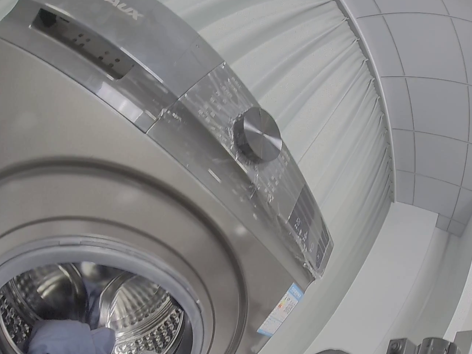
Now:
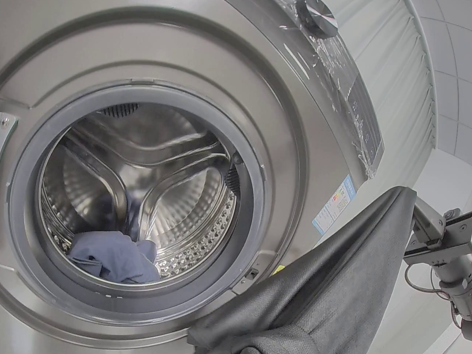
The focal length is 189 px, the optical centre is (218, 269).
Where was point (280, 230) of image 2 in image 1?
[223, 343]
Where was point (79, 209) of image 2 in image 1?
[41, 289]
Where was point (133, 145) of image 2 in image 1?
hidden
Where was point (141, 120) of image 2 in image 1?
hidden
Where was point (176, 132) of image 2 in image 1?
hidden
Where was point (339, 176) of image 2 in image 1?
[284, 287]
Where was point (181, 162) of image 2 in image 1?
hidden
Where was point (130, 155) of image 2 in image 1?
hidden
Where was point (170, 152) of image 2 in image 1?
hidden
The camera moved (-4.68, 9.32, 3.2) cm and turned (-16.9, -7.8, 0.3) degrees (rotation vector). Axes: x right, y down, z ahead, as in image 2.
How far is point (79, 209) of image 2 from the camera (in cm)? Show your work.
In image 1: (41, 289)
Lens distortion: too large to triangulate
Depth: about 39.0 cm
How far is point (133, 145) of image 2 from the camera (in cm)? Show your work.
In image 1: hidden, so can't triangulate
Depth: about 35.8 cm
